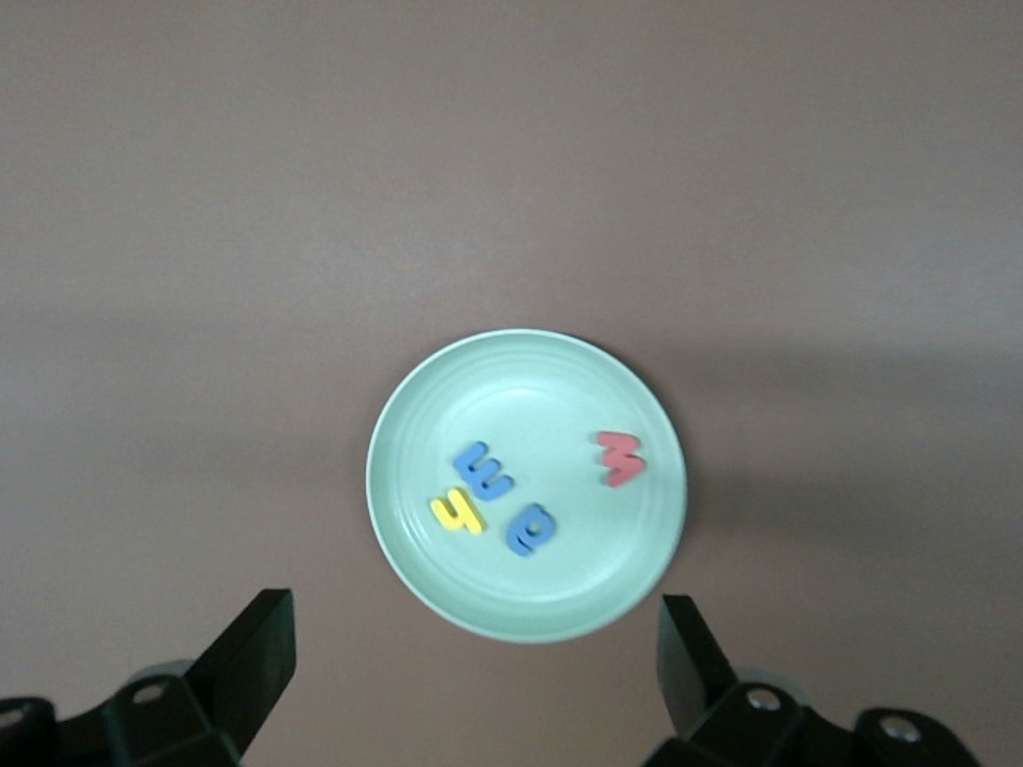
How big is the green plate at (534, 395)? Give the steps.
Actual size ≈ 19.8 cm
Opposite edges: (368, 485), (684, 485)
Apparent size = 684 - 368 = 316 px
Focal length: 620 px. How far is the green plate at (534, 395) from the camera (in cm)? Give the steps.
Distance = focal length · actual size / apparent size = 620 · 19.8 / 316 = 38.8 cm
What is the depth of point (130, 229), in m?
0.424
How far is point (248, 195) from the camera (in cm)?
41.0
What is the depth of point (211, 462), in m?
0.436
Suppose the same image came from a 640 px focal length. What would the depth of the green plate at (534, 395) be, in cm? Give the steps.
Distance = focal length · actual size / apparent size = 640 · 19.8 / 316 = 40.1 cm
